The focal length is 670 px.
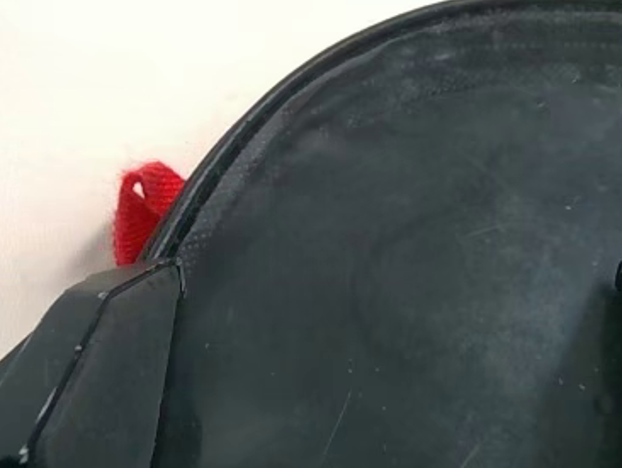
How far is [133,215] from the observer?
116 mm

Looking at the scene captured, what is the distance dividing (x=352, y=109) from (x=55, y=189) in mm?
62

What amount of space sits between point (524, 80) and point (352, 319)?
0.198 feet

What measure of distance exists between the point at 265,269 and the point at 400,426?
3.3cm

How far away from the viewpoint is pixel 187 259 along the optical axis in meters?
0.10

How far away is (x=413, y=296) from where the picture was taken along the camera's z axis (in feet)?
0.35

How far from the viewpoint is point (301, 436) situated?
9.5 cm

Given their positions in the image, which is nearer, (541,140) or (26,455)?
(26,455)

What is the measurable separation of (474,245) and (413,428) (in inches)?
1.29

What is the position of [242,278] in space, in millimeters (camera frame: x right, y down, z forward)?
(-11, 7, 108)

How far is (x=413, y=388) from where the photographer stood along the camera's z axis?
9.8cm

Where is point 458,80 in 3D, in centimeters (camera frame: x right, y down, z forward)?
(2.8, -3.0, 12.8)

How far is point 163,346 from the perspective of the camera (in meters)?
0.09

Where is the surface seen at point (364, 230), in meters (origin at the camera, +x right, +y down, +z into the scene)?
(0.009, -0.001, 0.114)

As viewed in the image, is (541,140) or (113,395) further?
(541,140)

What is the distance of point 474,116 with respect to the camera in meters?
0.13

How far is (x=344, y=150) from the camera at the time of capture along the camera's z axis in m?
0.12

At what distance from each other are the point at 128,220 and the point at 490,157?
0.07m

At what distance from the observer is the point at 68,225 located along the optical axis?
0.13 metres

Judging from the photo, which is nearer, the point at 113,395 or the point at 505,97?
the point at 113,395

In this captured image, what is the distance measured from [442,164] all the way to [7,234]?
0.08 metres
